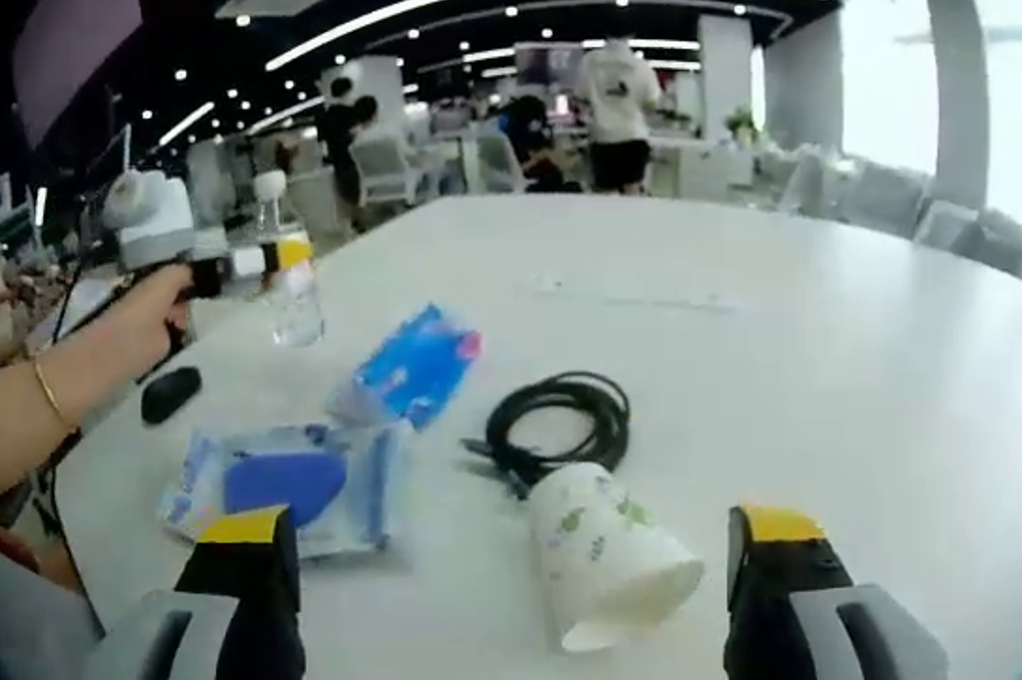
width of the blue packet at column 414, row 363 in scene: 0.075 m
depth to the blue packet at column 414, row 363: 0.342 m
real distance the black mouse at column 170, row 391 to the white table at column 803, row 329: 0.727 m
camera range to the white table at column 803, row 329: 0.360 m
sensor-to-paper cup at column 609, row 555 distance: 0.139 m
